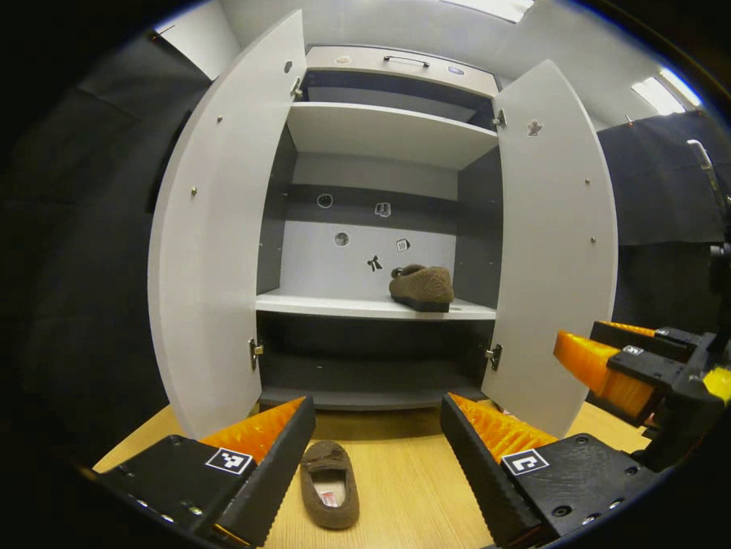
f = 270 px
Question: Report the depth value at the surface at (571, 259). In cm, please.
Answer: about 27.8 centimeters

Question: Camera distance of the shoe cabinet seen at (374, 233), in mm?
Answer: about 695 millimeters

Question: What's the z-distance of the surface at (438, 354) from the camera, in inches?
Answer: about 25.7 inches

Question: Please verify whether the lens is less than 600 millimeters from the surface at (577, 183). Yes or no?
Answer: yes

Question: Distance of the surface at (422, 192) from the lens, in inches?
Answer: about 27.6 inches

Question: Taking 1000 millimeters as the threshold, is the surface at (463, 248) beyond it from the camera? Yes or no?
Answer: no

